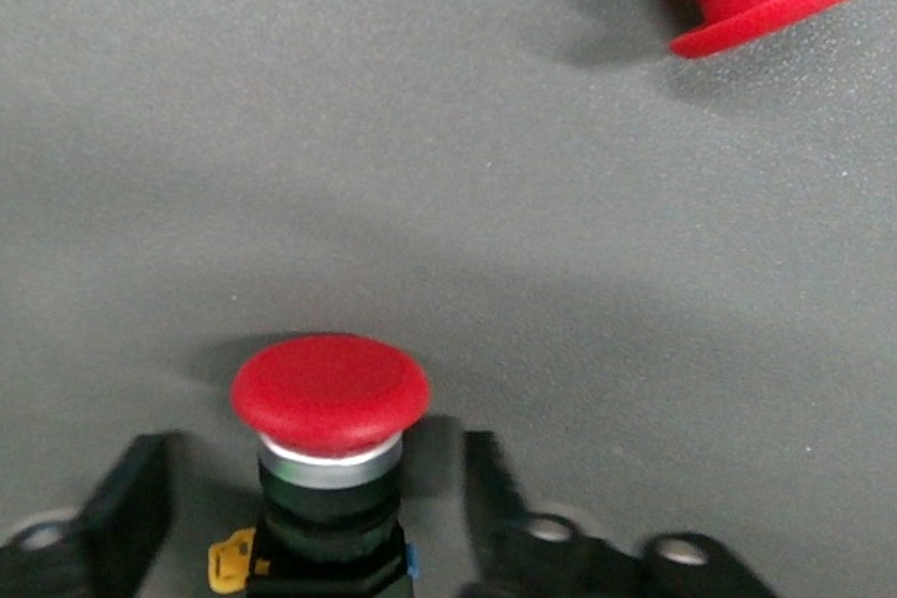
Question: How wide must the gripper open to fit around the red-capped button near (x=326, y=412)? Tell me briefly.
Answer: The width of the red-capped button near (x=326, y=412) is 3.8 centimeters.

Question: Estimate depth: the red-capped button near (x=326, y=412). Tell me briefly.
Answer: Measured from the camera, the red-capped button near (x=326, y=412) is 12.5 centimeters away.

